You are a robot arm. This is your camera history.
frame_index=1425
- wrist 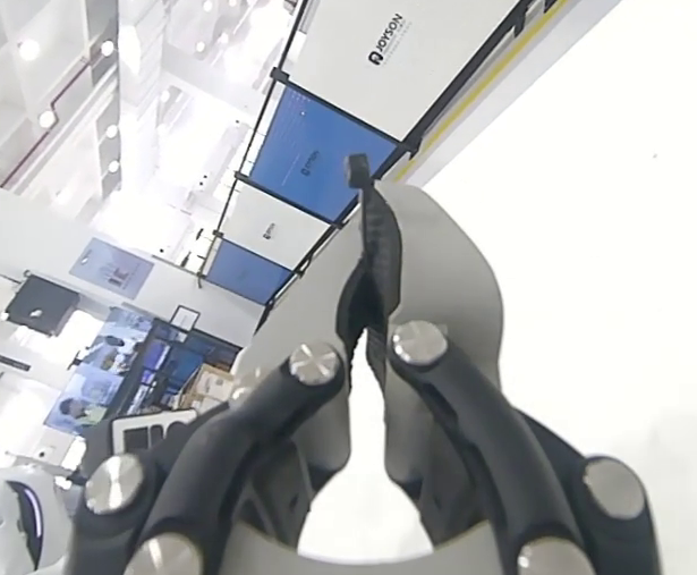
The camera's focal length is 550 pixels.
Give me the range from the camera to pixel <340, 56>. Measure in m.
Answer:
About 2.92 m.
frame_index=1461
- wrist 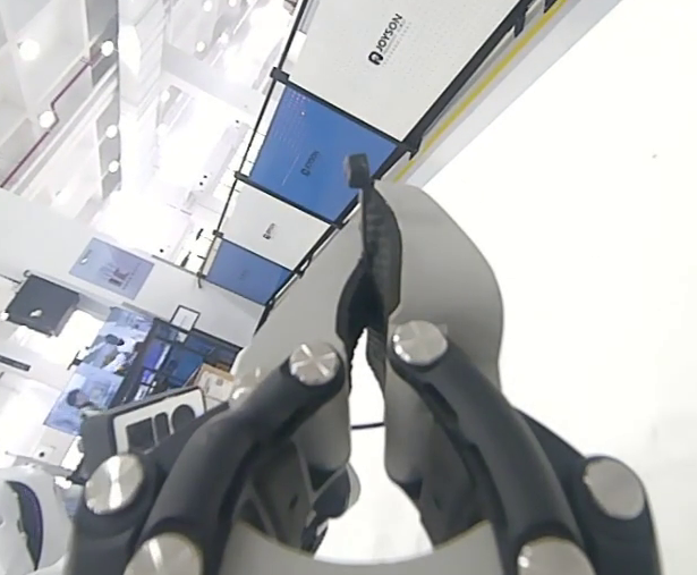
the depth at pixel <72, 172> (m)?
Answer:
About 8.18 m.
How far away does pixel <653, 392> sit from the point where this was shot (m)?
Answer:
About 0.26 m.
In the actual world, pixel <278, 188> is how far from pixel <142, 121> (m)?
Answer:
About 5.08 m.
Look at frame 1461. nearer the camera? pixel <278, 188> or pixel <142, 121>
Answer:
Pixel <278, 188>.
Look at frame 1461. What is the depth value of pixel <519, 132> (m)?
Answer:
About 0.52 m.
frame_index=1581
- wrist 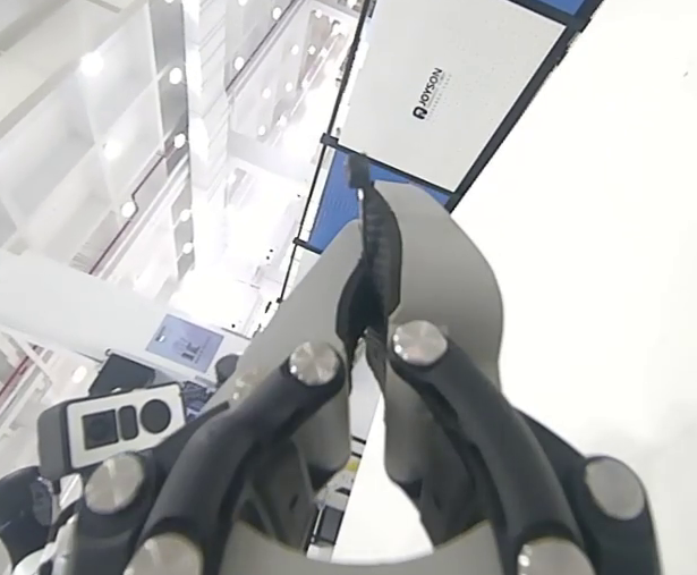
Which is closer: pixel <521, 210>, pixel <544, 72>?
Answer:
Pixel <521, 210>.
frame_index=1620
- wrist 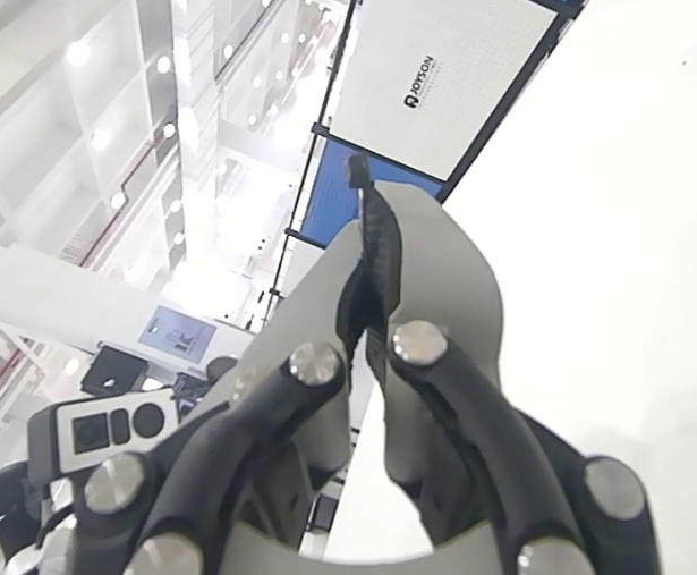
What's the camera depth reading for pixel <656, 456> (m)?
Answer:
About 0.19 m.
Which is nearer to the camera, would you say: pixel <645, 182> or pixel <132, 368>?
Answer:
Pixel <645, 182>.
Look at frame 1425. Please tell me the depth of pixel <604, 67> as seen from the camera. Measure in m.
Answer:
About 0.41 m.
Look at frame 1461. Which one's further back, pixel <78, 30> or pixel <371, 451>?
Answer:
Pixel <78, 30>.
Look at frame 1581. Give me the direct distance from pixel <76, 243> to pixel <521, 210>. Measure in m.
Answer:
About 8.97 m.
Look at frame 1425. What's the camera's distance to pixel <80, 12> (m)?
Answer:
About 7.38 m.
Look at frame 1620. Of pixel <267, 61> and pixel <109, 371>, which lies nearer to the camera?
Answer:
Pixel <109, 371>.
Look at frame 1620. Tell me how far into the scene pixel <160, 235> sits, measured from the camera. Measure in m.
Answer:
About 8.89 m.
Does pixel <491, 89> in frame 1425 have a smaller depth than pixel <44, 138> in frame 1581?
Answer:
Yep.
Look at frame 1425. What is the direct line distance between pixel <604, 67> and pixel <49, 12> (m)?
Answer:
About 8.76 m.
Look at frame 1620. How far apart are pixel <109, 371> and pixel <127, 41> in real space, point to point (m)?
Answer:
About 4.91 m.
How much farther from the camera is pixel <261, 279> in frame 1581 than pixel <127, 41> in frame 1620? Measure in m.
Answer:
1.59 m.
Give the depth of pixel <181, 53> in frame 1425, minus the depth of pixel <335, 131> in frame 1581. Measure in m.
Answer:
4.64 m.
